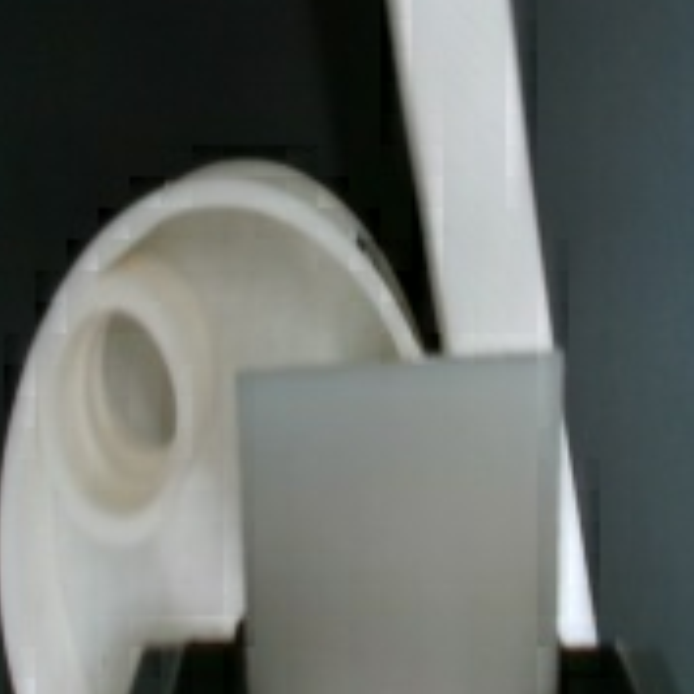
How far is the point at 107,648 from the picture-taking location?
6.21 inches

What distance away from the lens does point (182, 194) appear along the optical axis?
0.131m

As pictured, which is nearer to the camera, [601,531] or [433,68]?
[433,68]

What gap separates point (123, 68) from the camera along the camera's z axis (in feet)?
0.489

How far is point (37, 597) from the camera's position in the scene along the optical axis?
0.150m

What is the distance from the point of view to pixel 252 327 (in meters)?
0.148

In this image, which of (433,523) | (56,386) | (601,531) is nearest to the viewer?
(433,523)

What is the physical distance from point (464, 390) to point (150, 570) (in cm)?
10.6

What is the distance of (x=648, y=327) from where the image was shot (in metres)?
0.156

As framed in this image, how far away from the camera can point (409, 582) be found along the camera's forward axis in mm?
79

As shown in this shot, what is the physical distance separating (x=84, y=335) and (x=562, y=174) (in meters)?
0.116

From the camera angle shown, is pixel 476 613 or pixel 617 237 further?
pixel 617 237

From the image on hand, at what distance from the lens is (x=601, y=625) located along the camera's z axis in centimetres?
16.5

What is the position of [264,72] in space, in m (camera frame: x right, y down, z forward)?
(-0.020, -0.037, 0.149)

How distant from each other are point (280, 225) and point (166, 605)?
0.062 m

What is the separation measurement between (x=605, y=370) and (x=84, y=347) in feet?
0.418

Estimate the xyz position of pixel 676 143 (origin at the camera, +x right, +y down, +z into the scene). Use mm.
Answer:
(80, -28, 151)

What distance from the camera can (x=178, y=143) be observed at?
0.151 metres

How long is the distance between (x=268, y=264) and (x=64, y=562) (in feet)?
0.218

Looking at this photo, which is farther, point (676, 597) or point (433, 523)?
point (676, 597)

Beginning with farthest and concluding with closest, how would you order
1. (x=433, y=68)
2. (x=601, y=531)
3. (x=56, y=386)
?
(x=601, y=531) → (x=56, y=386) → (x=433, y=68)

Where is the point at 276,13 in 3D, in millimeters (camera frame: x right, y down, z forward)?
(-17, -44, 147)

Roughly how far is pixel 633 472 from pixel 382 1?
0.093 metres
